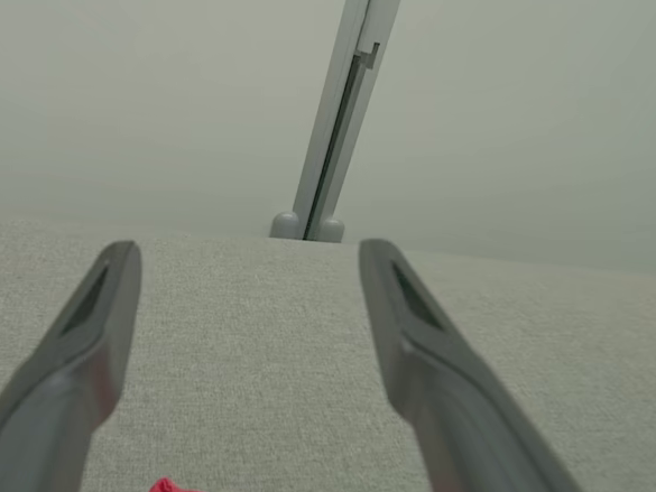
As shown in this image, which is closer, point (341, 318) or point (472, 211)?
point (341, 318)

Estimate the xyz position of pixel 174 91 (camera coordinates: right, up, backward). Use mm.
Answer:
(-199, 202, -687)

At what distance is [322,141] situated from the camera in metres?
0.781

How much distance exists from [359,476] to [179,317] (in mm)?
146

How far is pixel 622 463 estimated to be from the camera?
330 millimetres

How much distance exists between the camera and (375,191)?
2.769 ft

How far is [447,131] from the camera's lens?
81.8 centimetres

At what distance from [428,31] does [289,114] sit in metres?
0.214

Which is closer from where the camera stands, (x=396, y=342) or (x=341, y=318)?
(x=396, y=342)

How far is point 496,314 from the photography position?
44.9 centimetres

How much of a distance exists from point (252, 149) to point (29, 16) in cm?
32.6

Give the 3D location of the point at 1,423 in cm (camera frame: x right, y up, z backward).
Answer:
(-4.1, -2.2, -6.5)

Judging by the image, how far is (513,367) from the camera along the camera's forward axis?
38.6cm

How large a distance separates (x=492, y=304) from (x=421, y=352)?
1.326 feet

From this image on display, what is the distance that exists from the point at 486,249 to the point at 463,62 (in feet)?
1.073

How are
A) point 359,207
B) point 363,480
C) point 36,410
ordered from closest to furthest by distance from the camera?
point 36,410 → point 363,480 → point 359,207

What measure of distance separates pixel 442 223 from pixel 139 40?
21.09 inches

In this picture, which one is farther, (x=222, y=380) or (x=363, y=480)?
(x=222, y=380)

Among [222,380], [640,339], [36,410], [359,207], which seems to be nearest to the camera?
[36,410]

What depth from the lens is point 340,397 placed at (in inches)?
12.43

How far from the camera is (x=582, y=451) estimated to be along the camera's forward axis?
1.081ft

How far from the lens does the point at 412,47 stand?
2.425 feet

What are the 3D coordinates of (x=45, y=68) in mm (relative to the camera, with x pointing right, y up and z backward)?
(-349, 220, -630)
